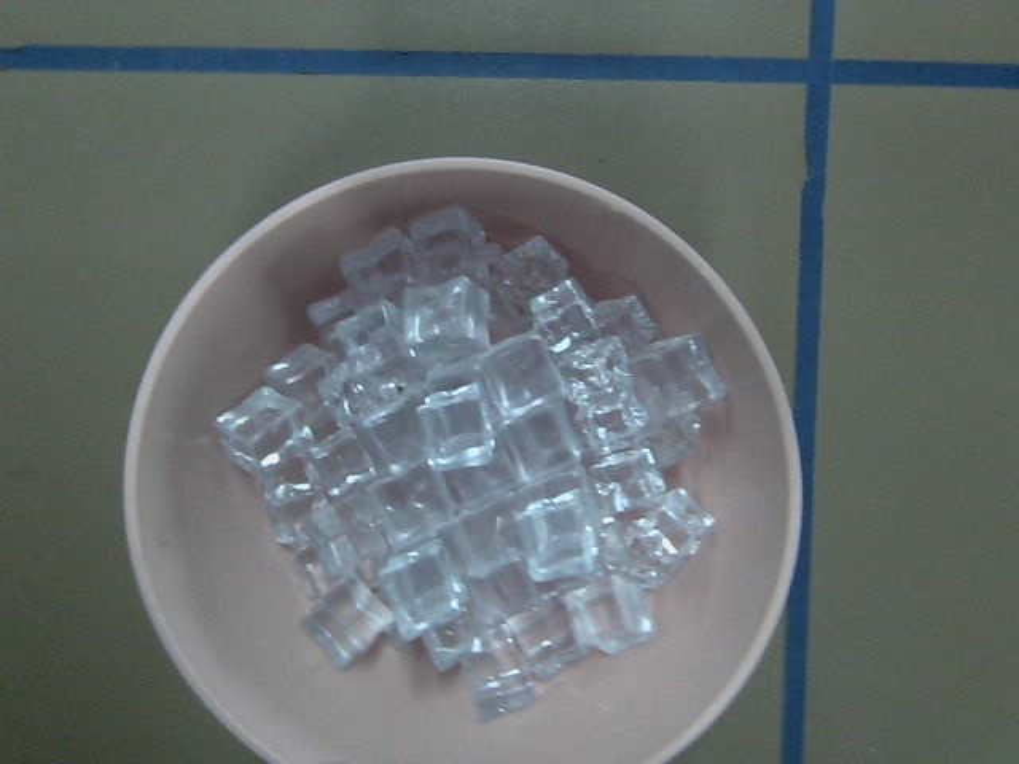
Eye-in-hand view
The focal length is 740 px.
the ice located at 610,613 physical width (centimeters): 2.8
